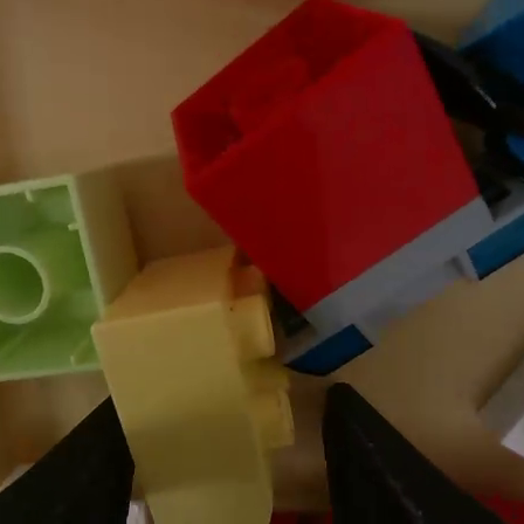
- If you average the pixel positions of the tilted red block at pixel (349, 160) and the hollow green block at pixel (11, 285), is the result to the right or left of the tilted red block at pixel (349, 160)?
- Left.
- If the image were wrongly displayed as its mirror image, which way would one look from the tilted red block at pixel (349, 160) to find the yellow block at pixel (184, 395), left or right?
- Right.
- If you crop this photo a little at a time from the top edge, which of the yellow block at pixel (184, 395) or the tilted red block at pixel (349, 160) gets cut off first?
- The tilted red block.
- Splitting the picture with one vertical line so the hollow green block at pixel (11, 285) and the yellow block at pixel (184, 395) land on different sides, which side gets the yellow block at pixel (184, 395): right or left?
- Right.
